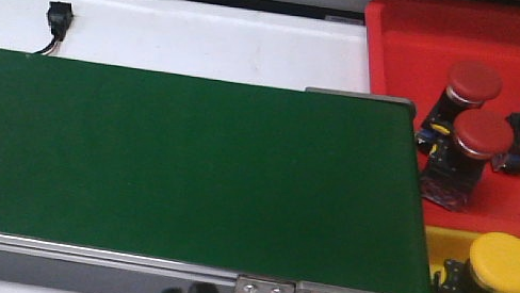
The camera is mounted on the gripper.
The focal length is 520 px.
Operator: In the image, is the yellow button at (499, 256) down or up with respect to the red button at (475, 80)?
Robot: Down.
Operator: In the image, is the red tray at (420, 34) up or down from the red button at (475, 80)?
Robot: Up.
Operator: The camera is staying still. Which way should the red button at (475, 80) move so it's centred from side to side in the photo?
Robot: Left.
Operator: Which is it for the red tray at (420, 34) to reach the yellow button at (499, 256): farther from the camera, or closer to it?
Robot: Closer.
Operator: With fingers that open to 7.6 cm, is the red button at (475, 80) narrow enough for the gripper to close around it? Reply YES or NO.
Robot: YES.
